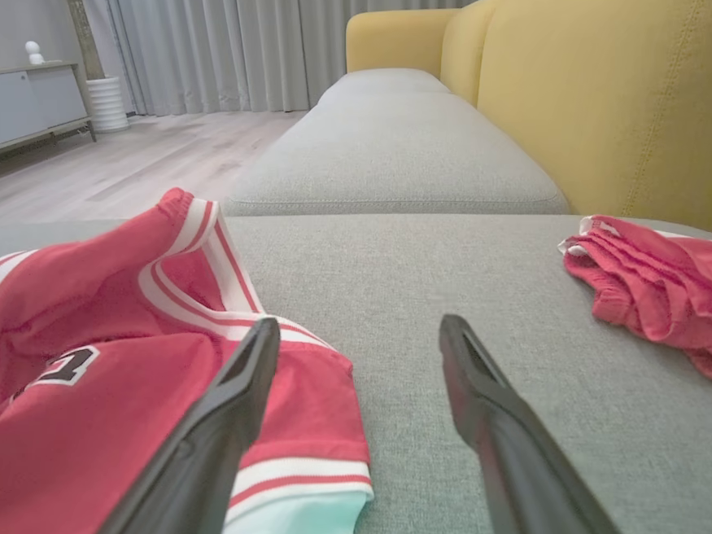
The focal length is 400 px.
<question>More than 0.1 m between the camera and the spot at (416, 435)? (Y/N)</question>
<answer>Y</answer>
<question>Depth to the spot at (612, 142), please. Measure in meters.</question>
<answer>roughly 0.557 m</answer>
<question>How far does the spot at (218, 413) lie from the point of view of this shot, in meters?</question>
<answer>roughly 0.075 m</answer>
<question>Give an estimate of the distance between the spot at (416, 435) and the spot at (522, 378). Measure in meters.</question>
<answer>roughly 0.071 m</answer>
